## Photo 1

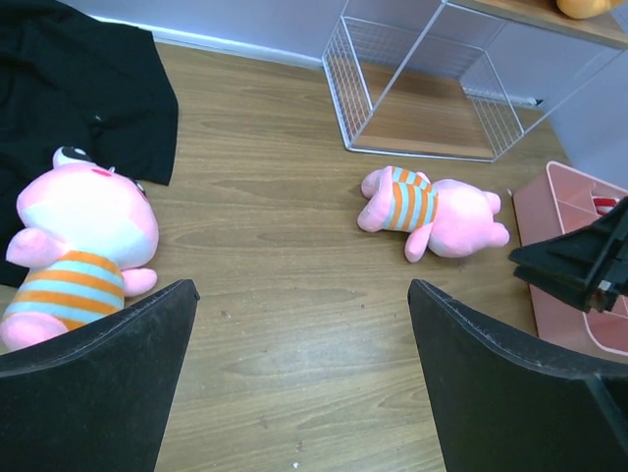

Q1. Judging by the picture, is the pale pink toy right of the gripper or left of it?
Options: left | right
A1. right

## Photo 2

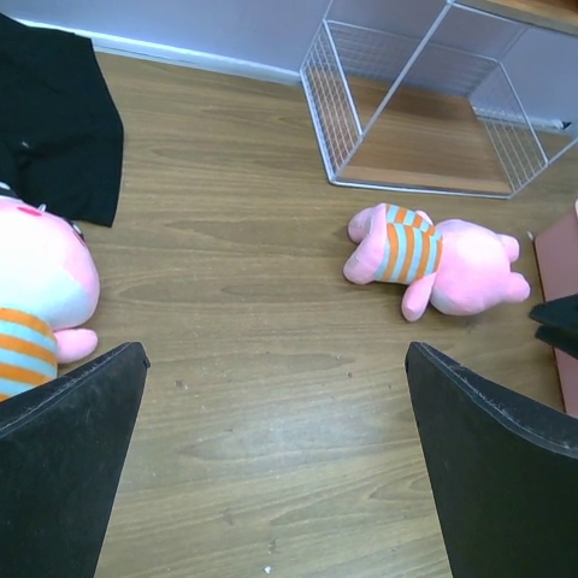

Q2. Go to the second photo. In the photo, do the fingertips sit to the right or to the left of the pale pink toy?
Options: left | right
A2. left

